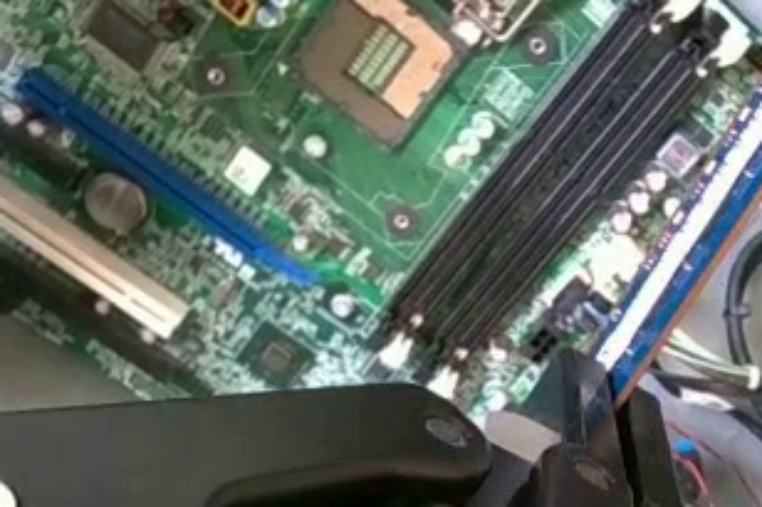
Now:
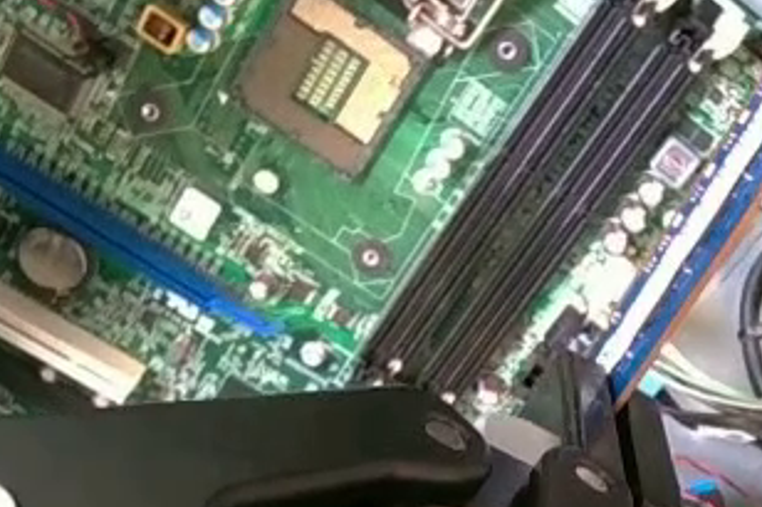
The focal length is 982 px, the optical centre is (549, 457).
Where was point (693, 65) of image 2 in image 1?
[700, 70]
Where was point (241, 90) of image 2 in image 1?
[299, 63]
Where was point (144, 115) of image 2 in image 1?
[210, 78]
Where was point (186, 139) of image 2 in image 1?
[246, 103]
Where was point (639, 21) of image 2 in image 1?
[656, 28]
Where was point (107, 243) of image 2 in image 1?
[167, 190]
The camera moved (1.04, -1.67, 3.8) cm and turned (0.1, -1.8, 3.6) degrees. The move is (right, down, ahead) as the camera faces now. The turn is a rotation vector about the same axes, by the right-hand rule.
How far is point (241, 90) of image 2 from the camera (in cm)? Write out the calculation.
In image 1: (299, 63)
Lens distortion: small
Without the rotation = (299, 63) rotated by (-0.1, 1.8, -3.6) degrees = (308, 83)
Shift in x = 308 - 241 = 67 px
Pixels from centre = 308 - 549 = -241 px
Depth = (focal length · move right - pixels from centre · move ahead) / shift = (982 · 1.04 - (-241) · 3.8) / 67 = (1021.28 - (-915.8)) / 67 = 1937.08 / 67 = 28.9 cm
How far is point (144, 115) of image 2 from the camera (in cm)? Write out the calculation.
In image 1: (210, 78)
Lens distortion: small
Without the rotation = (210, 78) rotated by (-0.1, 1.8, -3.6) degrees = (222, 105)
Shift in x = 222 - 144 = 78 px
Pixels from centre = 222 - 549 = -327 px
Depth = (focal length · move right - pixels from centre · move ahead) / shift = (982 · 1.04 - (-327) · 3.8) / 78 = (1021.28 - (-1242.6)) / 78 = 2263.88 / 78 = 29.0 cm
